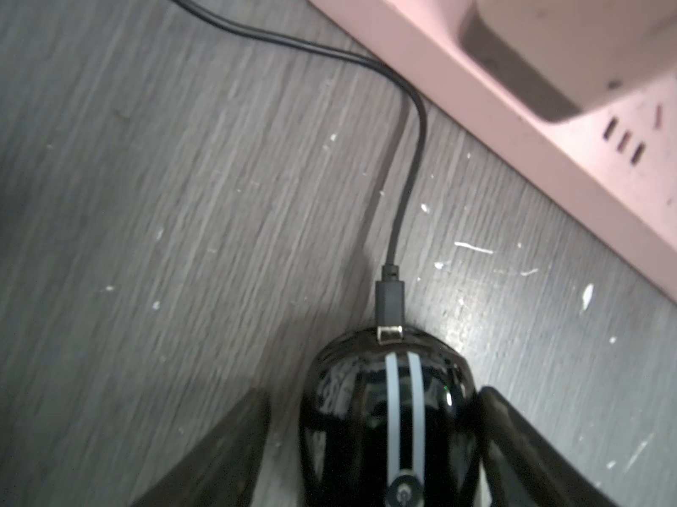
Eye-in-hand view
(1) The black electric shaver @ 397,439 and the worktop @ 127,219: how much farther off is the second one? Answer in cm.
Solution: about 2.4 centimetres
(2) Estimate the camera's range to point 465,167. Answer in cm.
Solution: about 10.5 centimetres
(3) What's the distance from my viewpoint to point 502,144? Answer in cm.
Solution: about 9.7 centimetres
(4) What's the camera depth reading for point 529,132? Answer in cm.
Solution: about 8.2 centimetres
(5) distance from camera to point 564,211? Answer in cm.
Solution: about 10.9 centimetres
